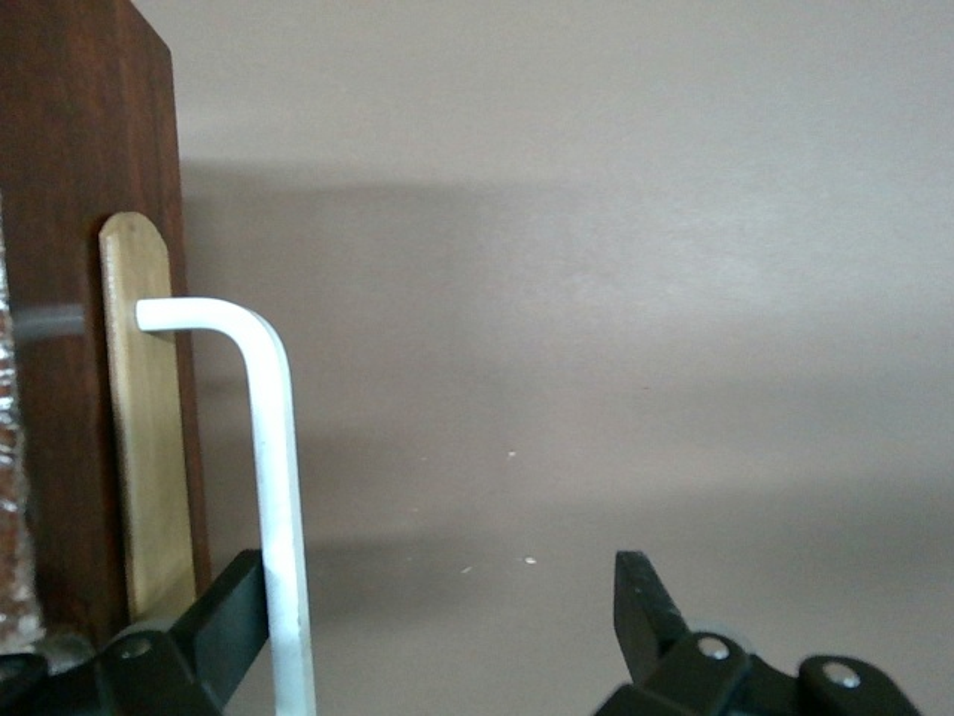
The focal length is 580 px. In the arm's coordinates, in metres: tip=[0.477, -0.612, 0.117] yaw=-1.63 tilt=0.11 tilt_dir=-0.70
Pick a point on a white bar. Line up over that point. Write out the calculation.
White bar: pixel (257, 339)
Spot straight below the gripper: (444, 488)
Gap right in the image ≈ -0.041 m
Gap up in the image ≈ 0.069 m
Image right, in the arm's axes = (cos(yaw), sin(yaw)) = (cos(-1.63), sin(-1.63)) = (-0.059, -0.998)
Image up, in the arm's axes = (-sin(yaw), cos(yaw)) = (0.998, -0.059)
Move = gap right × image right + gap up × image up = -0.041 × (-0.059, -0.998) + 0.069 × (0.998, -0.059) = (0.071, 0.037) m
Goal = tip + move = (0.477, -0.612) + (0.071, 0.037) = (0.548, -0.575) m
Length of the move = √(0.071² + 0.037²) = 0.080 m
Lined up before moving (within 0.02 m)? 0.080 ≥ 0.02, so no
